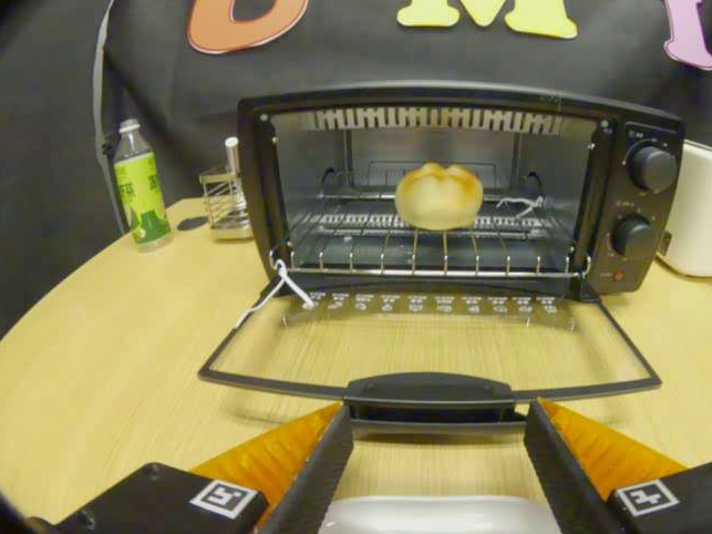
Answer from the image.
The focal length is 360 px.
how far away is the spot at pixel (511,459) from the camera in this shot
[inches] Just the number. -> 6.3
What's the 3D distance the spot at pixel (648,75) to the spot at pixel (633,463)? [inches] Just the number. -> 31.2
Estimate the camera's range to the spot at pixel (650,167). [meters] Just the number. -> 0.179
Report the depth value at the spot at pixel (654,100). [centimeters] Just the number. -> 46.3
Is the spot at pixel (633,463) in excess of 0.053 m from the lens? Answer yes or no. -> yes
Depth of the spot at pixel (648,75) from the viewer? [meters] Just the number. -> 0.442
